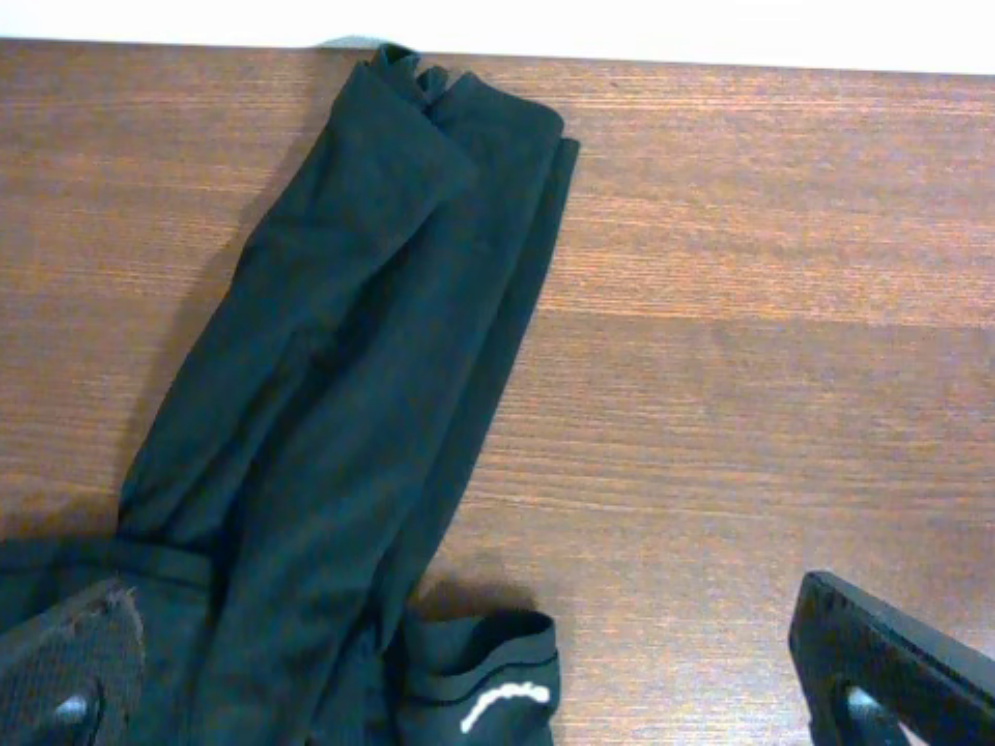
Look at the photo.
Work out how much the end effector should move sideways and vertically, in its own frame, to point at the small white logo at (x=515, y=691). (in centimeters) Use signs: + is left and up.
(-2.1, -20.4)
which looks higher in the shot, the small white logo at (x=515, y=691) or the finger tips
the finger tips
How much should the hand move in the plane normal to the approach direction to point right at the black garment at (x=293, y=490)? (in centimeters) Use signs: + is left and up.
(8.7, -12.3)
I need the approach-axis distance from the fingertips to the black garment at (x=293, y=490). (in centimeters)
19.8
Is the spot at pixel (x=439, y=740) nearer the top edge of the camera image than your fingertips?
no
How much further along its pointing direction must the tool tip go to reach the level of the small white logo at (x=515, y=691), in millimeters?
150
